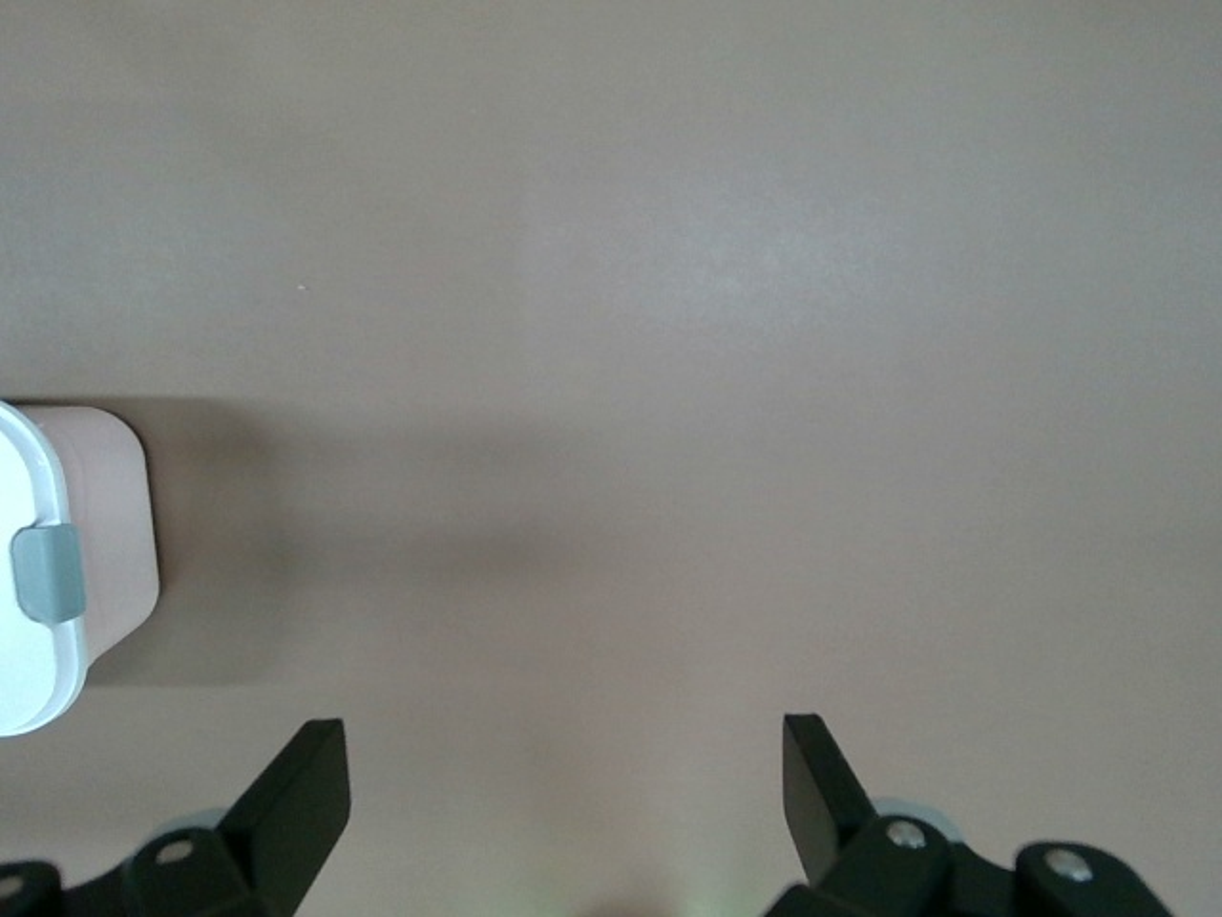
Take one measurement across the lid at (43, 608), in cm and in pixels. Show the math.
True size ~ 19.9 cm
Opposite edges: (43, 438), (43, 725)
Size in pixels = 725 - 438 = 287 px
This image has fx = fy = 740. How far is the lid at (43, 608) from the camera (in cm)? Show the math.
Distance from the camera = focal length * true size / size in pixels = 740 * 19.9 / 287 = 51.3 cm
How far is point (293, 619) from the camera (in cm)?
64.8
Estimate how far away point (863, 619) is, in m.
0.640
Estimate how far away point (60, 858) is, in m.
0.693
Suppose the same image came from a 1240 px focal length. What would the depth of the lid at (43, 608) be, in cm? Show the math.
Distance from the camera = focal length * true size / size in pixels = 1240 * 19.9 / 287 = 86.0 cm
